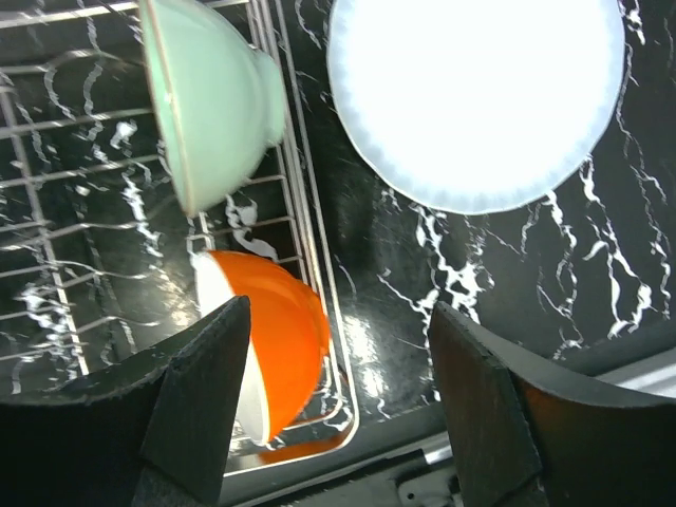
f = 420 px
- What is the remaining forward travel for the fingers to reach the orange bowl near (x=289, y=324)?
- 3.3 cm.
- What is the remaining forward travel for the fingers to reach the pale green bowl near (x=217, y=89)?
- 10.7 cm.
- What is the remaining forward travel for the fingers to reach the white plate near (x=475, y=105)?
- 21.0 cm.
- On which side, left or right, of the fingers is the white plate?
- Right.
- In image terms, is the pale green bowl near (x=217, y=89) left of the end effector? Return a boolean.
- True
- need to line the fingers up with the orange bowl near (x=289, y=324), which way, left or right?
- Left.
